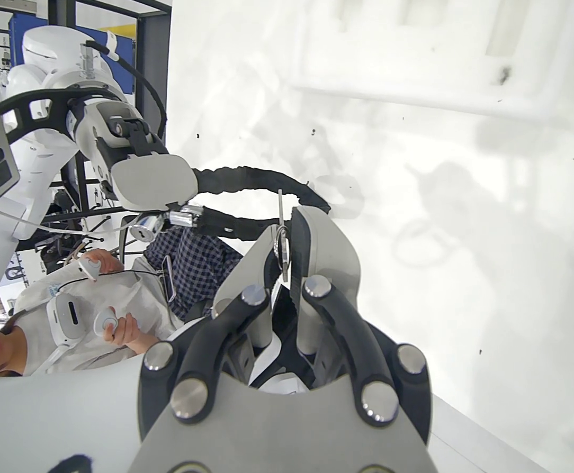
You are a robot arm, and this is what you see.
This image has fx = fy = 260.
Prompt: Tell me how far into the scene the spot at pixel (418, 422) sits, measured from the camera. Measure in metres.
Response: Maybe 0.059 metres.

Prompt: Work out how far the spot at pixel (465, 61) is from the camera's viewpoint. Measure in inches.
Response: It's 9.0 inches away.

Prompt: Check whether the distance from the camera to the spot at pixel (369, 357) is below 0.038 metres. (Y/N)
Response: N.

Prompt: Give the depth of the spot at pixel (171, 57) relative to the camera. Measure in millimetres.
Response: It's 564 millimetres away.

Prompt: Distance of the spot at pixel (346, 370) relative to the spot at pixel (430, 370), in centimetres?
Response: approx 38.3 centimetres

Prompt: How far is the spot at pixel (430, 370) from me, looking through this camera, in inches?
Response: 14.1 inches from the camera.

